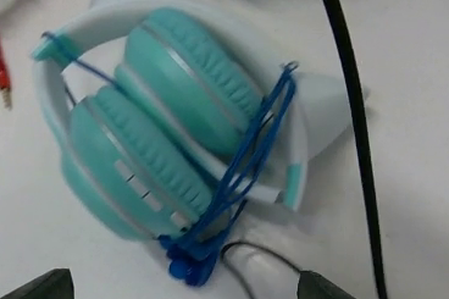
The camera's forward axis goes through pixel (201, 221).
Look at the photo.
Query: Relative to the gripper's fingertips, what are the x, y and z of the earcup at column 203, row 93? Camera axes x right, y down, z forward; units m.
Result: (0.007, -0.079, 0.078)
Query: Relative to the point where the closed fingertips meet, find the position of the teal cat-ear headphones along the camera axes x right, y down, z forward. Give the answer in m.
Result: (-0.004, -0.074, 0.081)
